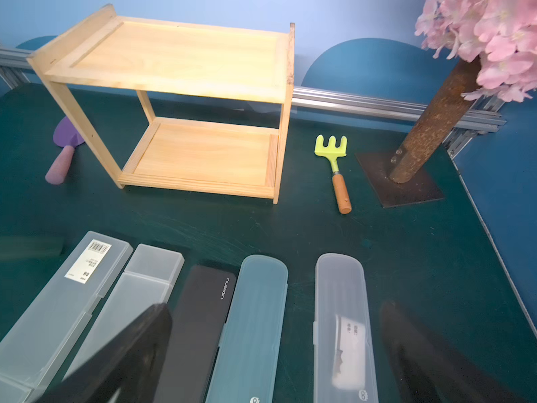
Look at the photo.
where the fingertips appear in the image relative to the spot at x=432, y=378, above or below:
above
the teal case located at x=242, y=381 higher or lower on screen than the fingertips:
lower
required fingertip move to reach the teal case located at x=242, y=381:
left by 3.5 centimetres / down by 23.0 centimetres / forward by 8.9 centimetres
